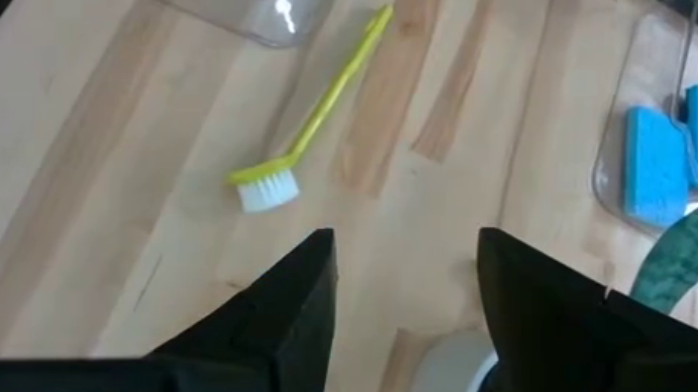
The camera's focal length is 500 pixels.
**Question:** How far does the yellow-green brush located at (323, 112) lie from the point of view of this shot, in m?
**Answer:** 0.353

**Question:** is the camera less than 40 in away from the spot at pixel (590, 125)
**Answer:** yes

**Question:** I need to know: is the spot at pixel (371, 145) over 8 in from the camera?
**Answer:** yes

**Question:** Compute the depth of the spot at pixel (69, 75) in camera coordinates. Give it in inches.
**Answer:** 12.7

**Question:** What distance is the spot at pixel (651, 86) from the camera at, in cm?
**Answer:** 47.1

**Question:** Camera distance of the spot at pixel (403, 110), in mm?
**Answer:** 388

